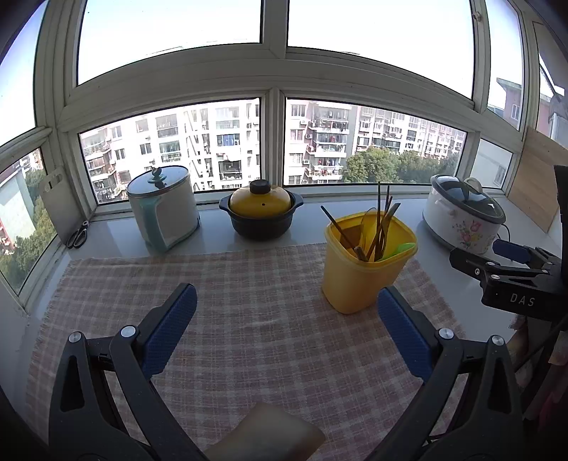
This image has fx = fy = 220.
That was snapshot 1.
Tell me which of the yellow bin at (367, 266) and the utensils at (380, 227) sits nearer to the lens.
yellow bin

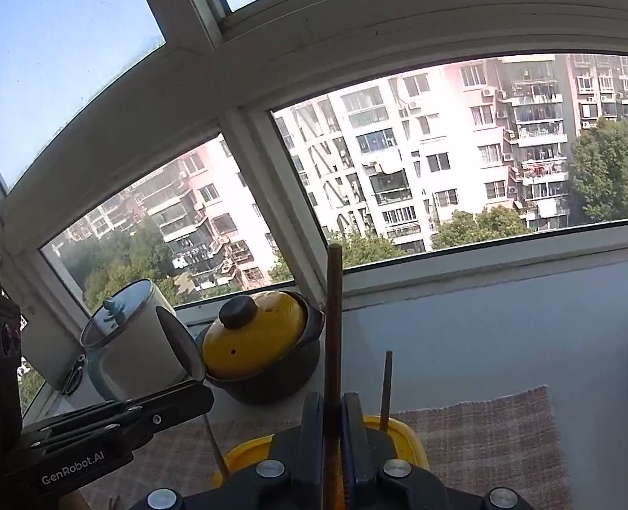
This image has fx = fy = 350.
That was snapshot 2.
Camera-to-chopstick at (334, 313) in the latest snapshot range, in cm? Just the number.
11.1

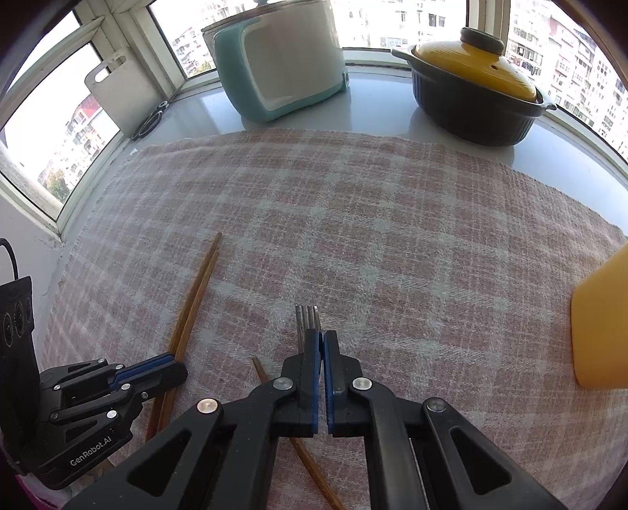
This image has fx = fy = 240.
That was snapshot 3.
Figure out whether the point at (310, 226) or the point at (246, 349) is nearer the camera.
point at (246, 349)

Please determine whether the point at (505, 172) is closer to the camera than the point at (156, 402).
no

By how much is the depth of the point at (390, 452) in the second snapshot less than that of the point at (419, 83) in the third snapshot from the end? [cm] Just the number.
44.6

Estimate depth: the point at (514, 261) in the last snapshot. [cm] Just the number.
13.8

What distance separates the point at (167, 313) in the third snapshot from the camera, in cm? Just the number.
17.4

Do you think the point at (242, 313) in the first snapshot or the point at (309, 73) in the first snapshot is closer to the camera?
point at (242, 313) in the first snapshot

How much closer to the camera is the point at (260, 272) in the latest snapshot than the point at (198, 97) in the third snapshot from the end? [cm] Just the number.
29.8

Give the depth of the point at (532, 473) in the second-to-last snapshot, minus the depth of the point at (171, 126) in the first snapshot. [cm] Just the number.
-30.7

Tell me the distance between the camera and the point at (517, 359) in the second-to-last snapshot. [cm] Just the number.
34.0

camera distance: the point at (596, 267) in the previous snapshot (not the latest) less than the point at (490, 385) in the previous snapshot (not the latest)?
no

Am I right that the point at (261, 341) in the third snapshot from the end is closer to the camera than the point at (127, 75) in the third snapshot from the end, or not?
yes

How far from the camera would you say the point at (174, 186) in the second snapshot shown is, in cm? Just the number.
54.4

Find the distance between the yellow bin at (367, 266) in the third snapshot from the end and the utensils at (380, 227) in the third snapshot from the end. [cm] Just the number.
12.0

